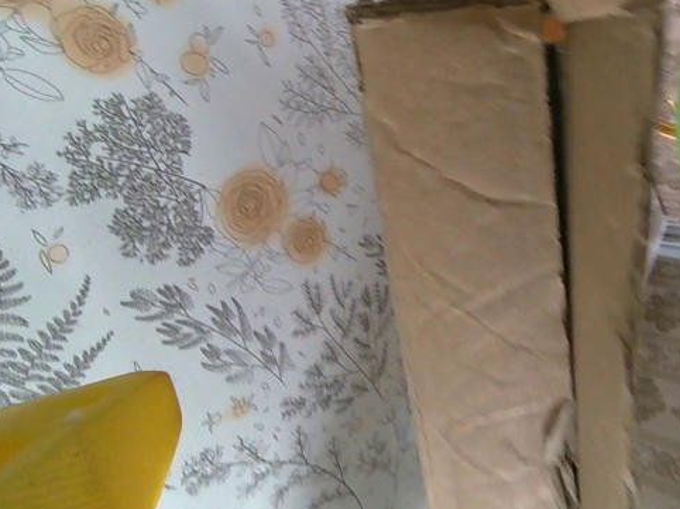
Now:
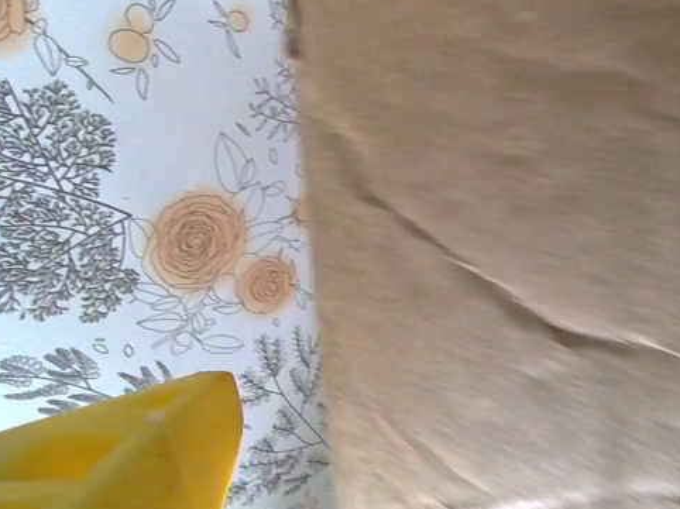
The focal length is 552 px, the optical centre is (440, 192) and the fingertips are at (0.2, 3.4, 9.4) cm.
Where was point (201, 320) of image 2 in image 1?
[259, 267]
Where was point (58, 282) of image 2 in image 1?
[162, 236]
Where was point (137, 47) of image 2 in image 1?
[199, 64]
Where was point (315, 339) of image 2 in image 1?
[346, 282]
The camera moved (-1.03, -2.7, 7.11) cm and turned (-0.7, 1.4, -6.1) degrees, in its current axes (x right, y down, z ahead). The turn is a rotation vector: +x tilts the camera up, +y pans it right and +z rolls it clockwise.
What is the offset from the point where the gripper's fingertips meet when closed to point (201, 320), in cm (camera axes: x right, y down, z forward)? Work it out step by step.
Match in image 1: (259, 267)
Lens distortion: small
Corrected for the turn = (259, 267) rotated by (0.7, -1.4, 6.1) degrees = (238, 240)
Parallax in y = 240 - 320 = -80 px
Pixels from centre = 240 - 192 = 48 px
Depth = (focal length * move down - pixels from centre * move ahead) / parallax = (552 * (-2.7) - 48 * 7.11) / (-80) = (-1490.4 - 341.28) / (-80) = -1831.68 / (-80) = 22.9 cm
Right of the camera = (x - centre x) * depth / focal length = (201 - 440) * 22.9 / 552 = -9.9 cm
Down from the camera = (y - centre y) * depth / focal length = (320 - 192) * 22.9 / 552 = 5.3 cm
Offset = (right, down, depth) - fingertips = (-9.9, 5.3, 22.9) - (0.2, 3.4, 9.4) = (-10.1, 1.9, 13.5) cm
Between the fingers? no
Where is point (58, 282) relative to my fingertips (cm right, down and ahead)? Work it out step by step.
Match in image 1: (162, 236)
Lens distortion: small
Corrected for the turn = (162, 236) rotated by (0.7, -1.4, 6.1) degrees = (142, 199)
Parallax in x = 142 - 58 = 84 px
Pixels from centre = 142 - 440 = -298 px
Depth = (focal length * move right - pixels from centre * move ahead) / parallax = (552 * (-1.03) - (-298) * 7.11) / 84 = (-568.56 - (-2118.78)) / 84 = 1550.22 / 84 = 18.5 cm
Right of the camera: about -13.0 cm
Down from the camera: about 3.1 cm
Offset = (right, down, depth) - fingertips = (-13.0, 3.1, 18.5) - (0.2, 3.4, 9.4) = (-13.2, -0.3, 9.1) cm
Between the fingers? no
